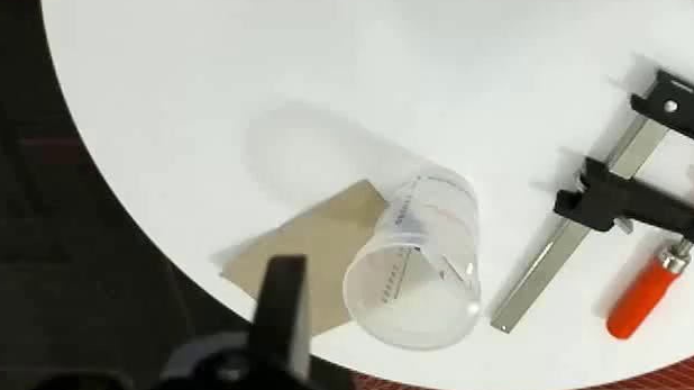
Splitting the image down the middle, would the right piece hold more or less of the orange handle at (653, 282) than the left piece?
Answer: more
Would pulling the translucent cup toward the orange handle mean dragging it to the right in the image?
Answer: yes
